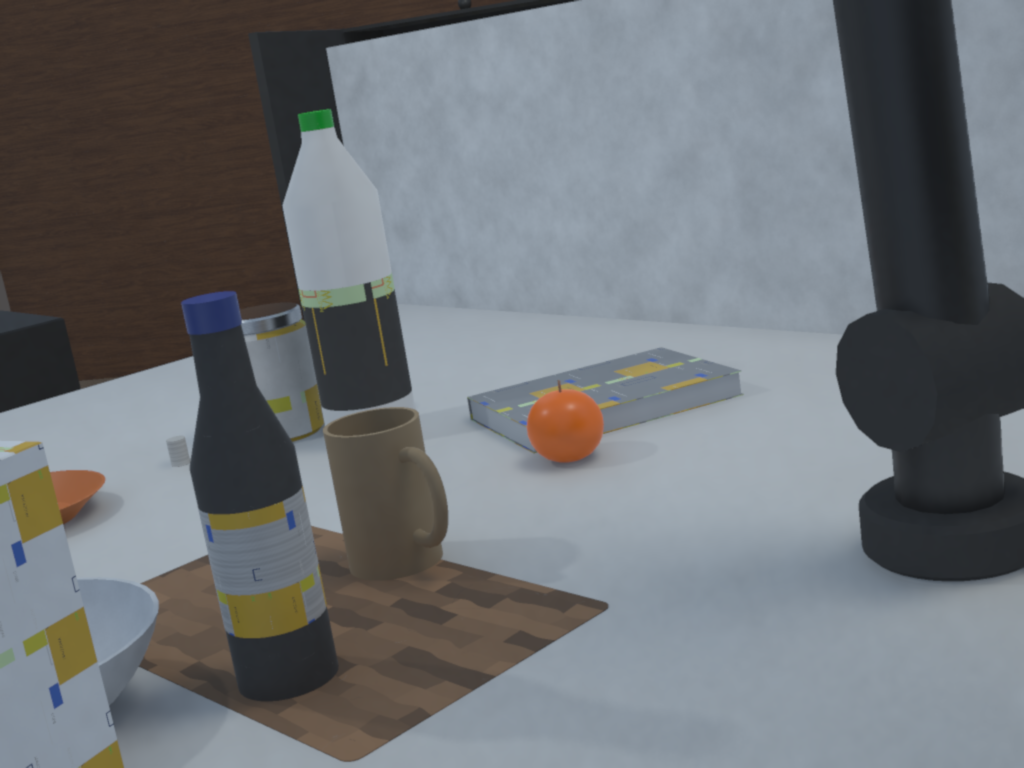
depth diff the bottle at 344,277 - the mug at 386,493 (m) ... 0.291
the cap at 178,451 compared to pixel 261,579, nearer ... pixel 261,579
camera depth of pixel 990,279 (m) ... 1.215
line length the cap at 178,451 to the mug at 386,493 (m) ... 0.438
deeper of pixel 110,319 and pixel 413,726 ... pixel 110,319
camera-to-pixel 801,308 distance (m) ... 1.385
